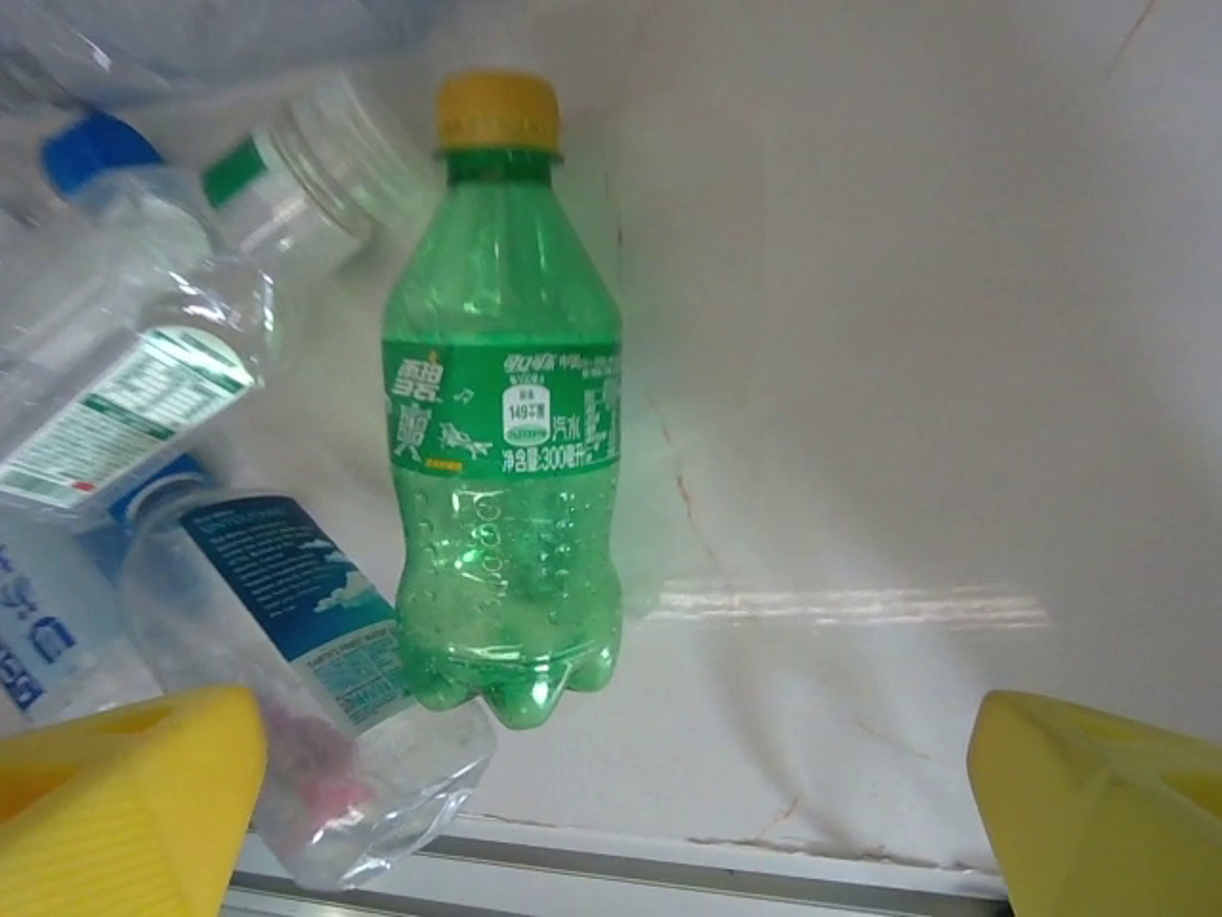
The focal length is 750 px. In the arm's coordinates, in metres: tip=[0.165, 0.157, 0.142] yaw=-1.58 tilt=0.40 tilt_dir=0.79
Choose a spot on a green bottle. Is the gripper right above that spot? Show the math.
Green bottle: at (505, 440)
Where the gripper would land: (748, 494)
Gap right in the picture ≈ -0.047 m
Gap up in the picture ≈ 0.023 m
Picture right, in the arm's axes = (cos(yaw), sin(yaw)) = (cos(-1.58), sin(-1.58)) = (-0.009, -1.000)
Picture up, in the arm's axes = (-sin(yaw), cos(yaw)) = (1.000, -0.009)
Move = gap right * picture right + gap up * picture up = -0.047 * (-0.009, -1.000) + 0.023 * (1.000, -0.009) = (0.023, 0.047) m
New position = tip + move = (0.165, 0.157) + (0.023, 0.047) = (0.188, 0.204) m
Distance to move = sqrt(0.023^2 + 0.047^2) = 0.052 m
Lined up (within 0.02 m)? 0.052 >= 0.02, so no
